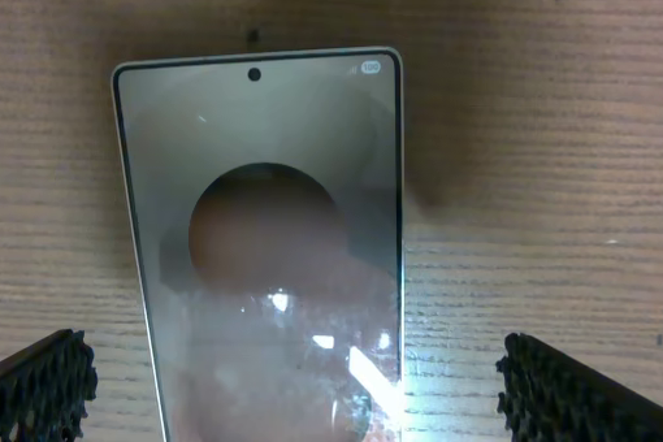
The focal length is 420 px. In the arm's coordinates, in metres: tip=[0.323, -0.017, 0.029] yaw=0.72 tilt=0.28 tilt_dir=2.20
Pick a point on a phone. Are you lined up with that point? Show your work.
Phone: pixel (265, 248)
Going straight down, the gripper lands at: (300, 302)
Error right in the picture ≈ -0.010 m
Error up in the picture ≈ 0.016 m
Picture right, in the arm's axes = (cos(yaw), sin(yaw)) = (cos(0.72), sin(0.72)) = (0.752, 0.659)
Picture up, in the arm's axes = (-sin(yaw), cos(yaw)) = (-0.659, 0.752)
Move = error right × picture right + error up × picture up = -0.010 × (0.752, 0.659) + 0.016 × (-0.659, 0.752) = (-0.018, 0.005) m
Goal = tip + move = (0.323, -0.017) + (-0.018, 0.005) = (0.305, -0.012) m
Distance to move = √((-0.018)² + 0.005²) = 0.019 m
Lined up (within 0.02 m)? 0.019 < 0.02, so yes
